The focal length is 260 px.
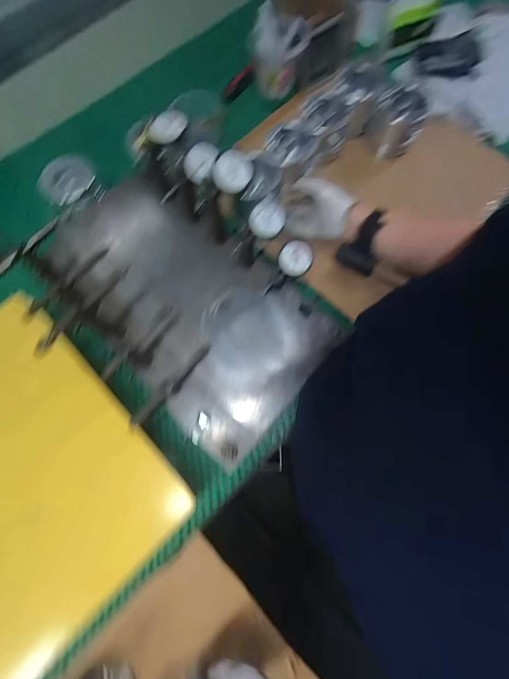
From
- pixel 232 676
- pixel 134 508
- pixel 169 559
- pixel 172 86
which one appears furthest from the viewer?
pixel 172 86

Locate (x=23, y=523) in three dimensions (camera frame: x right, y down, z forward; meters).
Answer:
(-0.500, 0.399, 0.572)

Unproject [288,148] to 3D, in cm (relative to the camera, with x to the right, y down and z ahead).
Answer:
(8.1, -46.0, 63.4)

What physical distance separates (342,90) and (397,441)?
0.854m

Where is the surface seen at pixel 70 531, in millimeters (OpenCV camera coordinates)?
(-416, 433, 596)

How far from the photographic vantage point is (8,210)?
59.4cm

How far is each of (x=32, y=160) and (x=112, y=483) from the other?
2.619 feet

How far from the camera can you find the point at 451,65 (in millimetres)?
780

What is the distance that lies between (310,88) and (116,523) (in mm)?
1434

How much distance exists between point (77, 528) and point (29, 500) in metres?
0.123

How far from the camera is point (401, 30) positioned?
2.565 feet

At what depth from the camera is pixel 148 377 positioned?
0.408 m

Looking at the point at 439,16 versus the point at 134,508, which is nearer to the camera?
the point at 134,508

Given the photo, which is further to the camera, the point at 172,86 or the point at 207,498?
the point at 172,86

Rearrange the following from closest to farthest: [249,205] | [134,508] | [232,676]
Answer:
[232,676]
[249,205]
[134,508]

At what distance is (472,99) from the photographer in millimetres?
757

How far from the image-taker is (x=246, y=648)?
0.466 metres

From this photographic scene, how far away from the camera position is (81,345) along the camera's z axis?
1.497ft

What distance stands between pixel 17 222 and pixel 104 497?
668 millimetres

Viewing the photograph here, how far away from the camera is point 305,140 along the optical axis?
621 millimetres

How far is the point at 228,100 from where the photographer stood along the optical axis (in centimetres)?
88.1

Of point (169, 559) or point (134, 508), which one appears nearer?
point (169, 559)

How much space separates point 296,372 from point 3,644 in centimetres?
72.8
